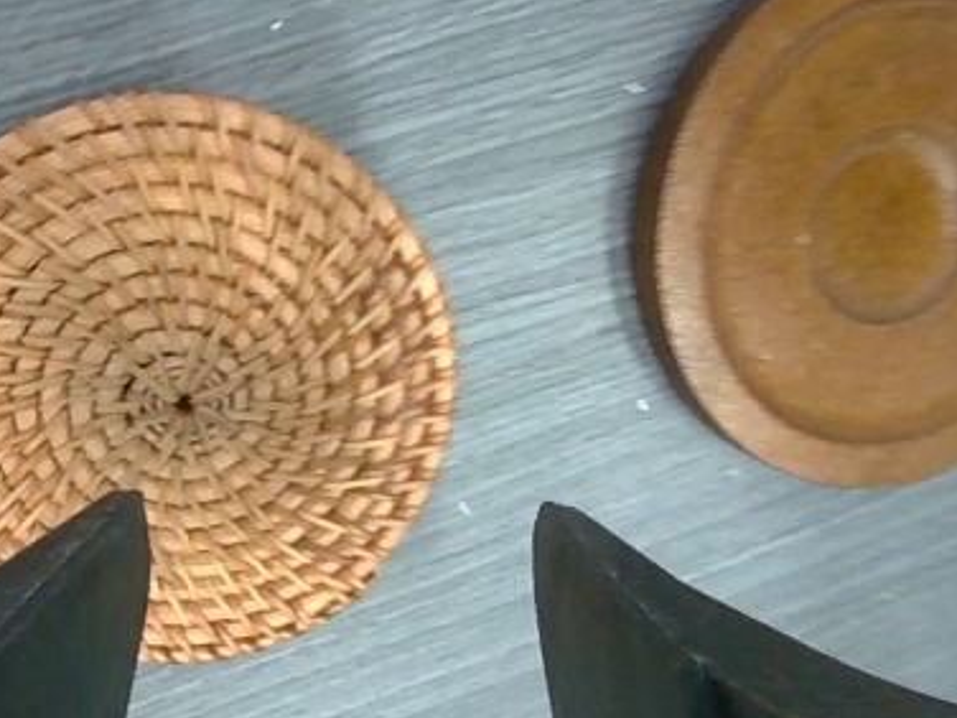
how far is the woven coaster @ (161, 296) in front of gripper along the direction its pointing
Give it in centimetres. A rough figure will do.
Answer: That'd be 5 cm.
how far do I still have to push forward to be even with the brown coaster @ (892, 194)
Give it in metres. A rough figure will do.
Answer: I'd say 0.08 m.
